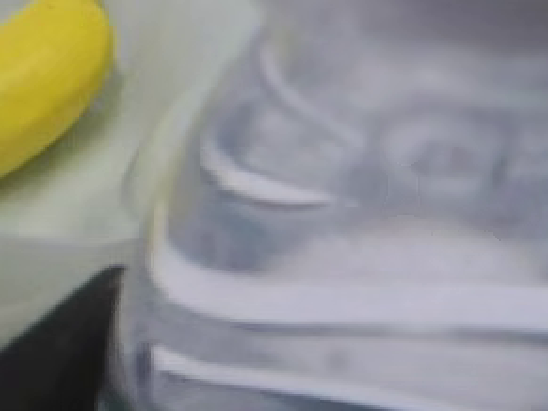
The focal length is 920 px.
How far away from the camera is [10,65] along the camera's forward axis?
251mm

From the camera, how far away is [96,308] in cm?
10.8

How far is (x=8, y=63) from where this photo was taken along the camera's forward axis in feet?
0.823

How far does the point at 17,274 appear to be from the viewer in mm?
209

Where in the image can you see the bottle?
(437, 232)

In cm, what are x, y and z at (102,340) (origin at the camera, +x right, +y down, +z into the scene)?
(-1.8, 1.4, 10.6)

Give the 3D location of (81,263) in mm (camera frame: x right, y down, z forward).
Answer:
(-41, 12, 208)

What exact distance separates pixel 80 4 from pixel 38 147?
0.046 metres

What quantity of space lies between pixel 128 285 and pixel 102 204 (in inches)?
5.58

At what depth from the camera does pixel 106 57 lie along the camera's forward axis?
10.60 inches

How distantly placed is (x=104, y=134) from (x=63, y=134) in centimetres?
1.1

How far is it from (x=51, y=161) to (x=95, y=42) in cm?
3.5

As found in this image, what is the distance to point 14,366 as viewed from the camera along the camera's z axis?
0.097 meters

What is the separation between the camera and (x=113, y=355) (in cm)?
11.0

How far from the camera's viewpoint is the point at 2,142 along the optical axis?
247mm

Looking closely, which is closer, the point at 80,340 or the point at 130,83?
the point at 80,340
